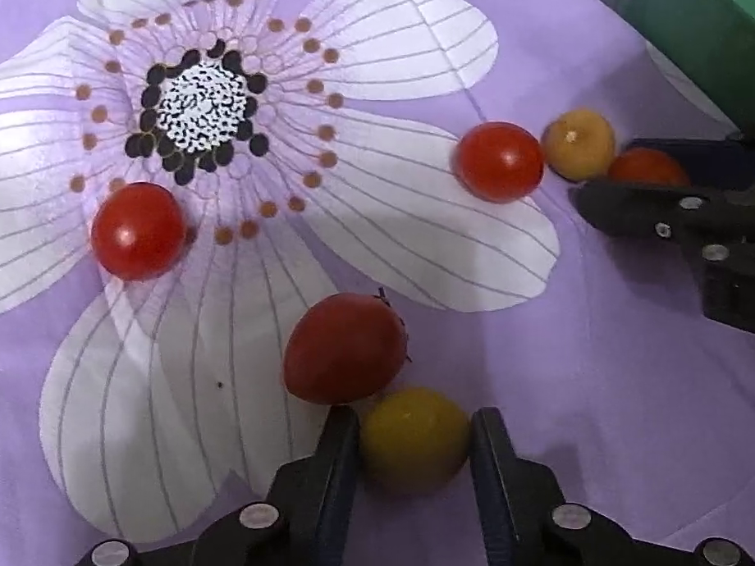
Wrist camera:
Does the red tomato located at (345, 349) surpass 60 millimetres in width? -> no
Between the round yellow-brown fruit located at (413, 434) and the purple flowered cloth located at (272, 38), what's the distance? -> I'd say 142 millimetres.
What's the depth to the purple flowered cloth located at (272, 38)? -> It's 160 millimetres away.
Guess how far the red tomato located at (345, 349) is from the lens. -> 112 millimetres or so.
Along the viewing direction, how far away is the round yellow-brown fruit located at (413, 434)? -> Roughly 107 millimetres.
